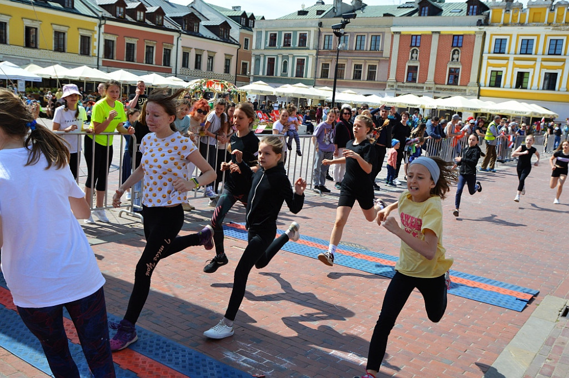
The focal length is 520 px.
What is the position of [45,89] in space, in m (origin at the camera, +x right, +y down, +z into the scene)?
(-15.73, -6.56, 34.47)

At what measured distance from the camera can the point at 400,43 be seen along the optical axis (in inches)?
2264

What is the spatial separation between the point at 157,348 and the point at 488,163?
60.2 ft

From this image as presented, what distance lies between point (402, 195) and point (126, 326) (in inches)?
90.2

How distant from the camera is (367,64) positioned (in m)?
59.8

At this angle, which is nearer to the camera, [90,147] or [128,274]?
[128,274]

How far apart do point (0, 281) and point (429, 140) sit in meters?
14.8

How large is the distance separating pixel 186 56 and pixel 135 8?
8234mm

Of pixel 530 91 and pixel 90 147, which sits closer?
pixel 90 147

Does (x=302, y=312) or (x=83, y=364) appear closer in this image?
(x=83, y=364)

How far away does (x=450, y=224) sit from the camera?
391 inches

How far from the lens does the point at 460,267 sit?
23.1ft

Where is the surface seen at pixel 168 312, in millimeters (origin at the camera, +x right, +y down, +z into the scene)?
(-1039, 1098, 4676)

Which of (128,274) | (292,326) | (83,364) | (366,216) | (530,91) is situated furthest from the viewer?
(530,91)

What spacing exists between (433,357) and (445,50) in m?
56.0

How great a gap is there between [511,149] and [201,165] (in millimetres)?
23958

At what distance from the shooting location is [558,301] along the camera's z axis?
5.86 m

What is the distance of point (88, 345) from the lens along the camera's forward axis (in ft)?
8.80

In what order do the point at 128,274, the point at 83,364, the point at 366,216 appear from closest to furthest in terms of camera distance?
the point at 83,364 → the point at 128,274 → the point at 366,216

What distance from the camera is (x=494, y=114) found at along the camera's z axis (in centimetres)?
4997

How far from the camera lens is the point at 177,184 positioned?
3.98m

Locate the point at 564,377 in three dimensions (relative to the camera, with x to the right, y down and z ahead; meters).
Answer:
(2.18, 1.46, 4.08)

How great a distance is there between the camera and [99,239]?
6703mm
